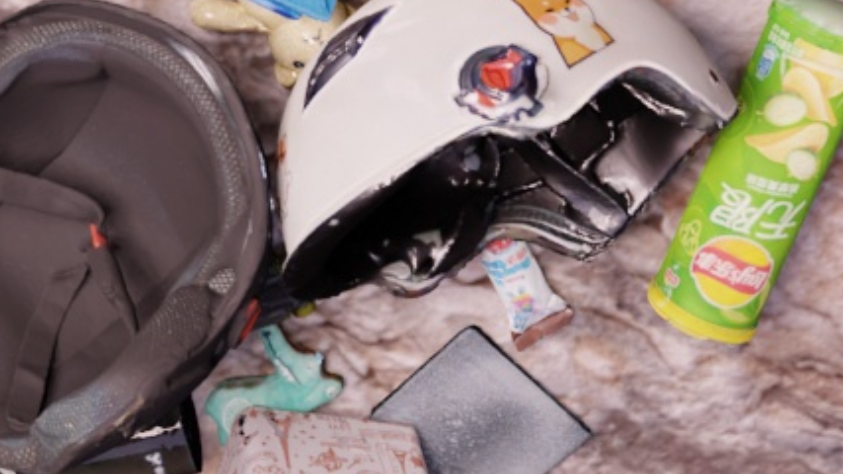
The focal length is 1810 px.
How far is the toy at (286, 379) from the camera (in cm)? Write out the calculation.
Opposite edges: (212, 427), (343, 381)
Actual span ≈ 9.0 cm
Apparent span = √((343 - 212)² + (427 - 381)²) = 139 px
Distance = focal length · actual span / apparent span = 1810 · 9.0 / 139 = 117.2 cm
